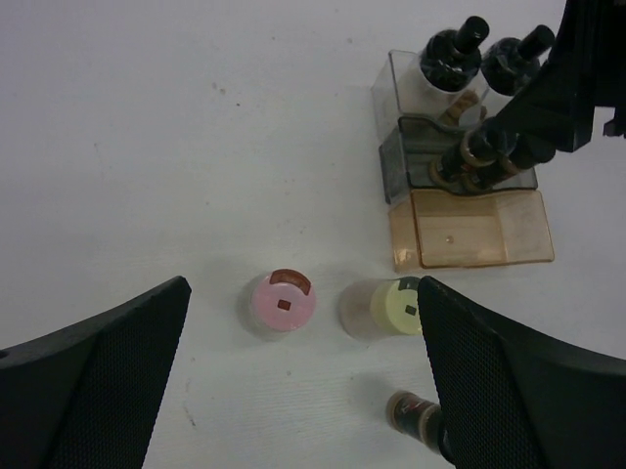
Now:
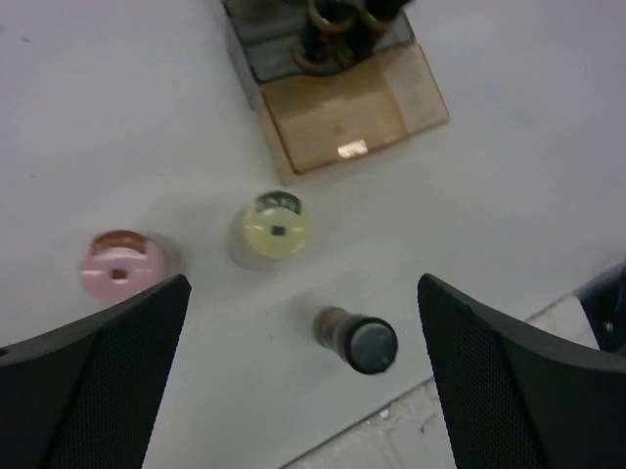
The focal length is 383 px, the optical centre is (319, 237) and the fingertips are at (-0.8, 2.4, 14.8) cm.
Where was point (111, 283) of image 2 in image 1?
[277, 310]
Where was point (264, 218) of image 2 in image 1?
[402, 296]
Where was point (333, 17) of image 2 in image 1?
[478, 154]
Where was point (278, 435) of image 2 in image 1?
out of view
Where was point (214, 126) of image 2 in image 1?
[354, 206]
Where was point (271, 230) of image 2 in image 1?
[405, 307]
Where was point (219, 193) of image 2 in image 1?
[342, 262]
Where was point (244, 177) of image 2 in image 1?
[366, 254]
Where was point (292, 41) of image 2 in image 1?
[430, 158]
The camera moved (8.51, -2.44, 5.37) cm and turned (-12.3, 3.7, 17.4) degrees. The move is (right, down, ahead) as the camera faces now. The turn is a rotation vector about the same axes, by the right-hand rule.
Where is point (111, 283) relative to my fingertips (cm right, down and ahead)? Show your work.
Match in image 1: (277, 310)
Lens distortion: small
Corrected for the turn = (277, 310) rotated by (12.3, -3.7, -17.4) degrees = (264, 241)
Shift in x = 264 - 111 = 153 px
Pixels from centre = 264 - 319 = -55 px
Depth = (focal length × move right - pixels from centre × move ahead) / shift = (383 × 8.51 - (-55) × 5.37) / 153 = (3259.33 - (-295.35)) / 153 = 3554.68 / 153 = 23.2 cm
Right of the camera = (x - centre x) × depth / focal length = (111 - 319) × 23.2 / 383 = -12.6 cm
Down from the camera = (y - centre y) × depth / focal length = (283 - 237) × 23.2 / 383 = 2.8 cm
From the fingertips = (right, down, depth) - fingertips = (-12.6, 2.8, 23.2) - (-0.8, 2.4, 14.8) = (-11.8, 0.4, 8.4) cm
Would closing now pinch that exact spot? no
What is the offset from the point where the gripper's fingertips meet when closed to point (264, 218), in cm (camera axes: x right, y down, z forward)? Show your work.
Match in image 1: (402, 296)
Lens distortion: small
Corrected for the turn = (402, 296) rotated by (12.3, -3.7, -17.4) degrees = (378, 191)
Shift in x = 378 - 264 = 114 px
Pixels from centre = 378 - 319 = 59 px
Depth = (focal length × move right - pixels from centre × move ahead) / shift = (383 × 8.51 - 59 × 5.37) / 114 = (3259.33 - 316.83) / 114 = 2942.5 / 114 = 25.8 cm
Right of the camera = (x - centre x) × depth / focal length = (264 - 319) × 25.8 / 383 = -3.7 cm
Down from the camera = (y - centre y) × depth / focal length = (218 - 237) × 25.8 / 383 = -1.3 cm
From the fingertips = (right, down, depth) - fingertips = (-3.7, -1.3, 25.8) - (-0.8, 2.4, 14.8) = (-2.9, -3.7, 11.0) cm
Would closing now pinch that exact spot? no
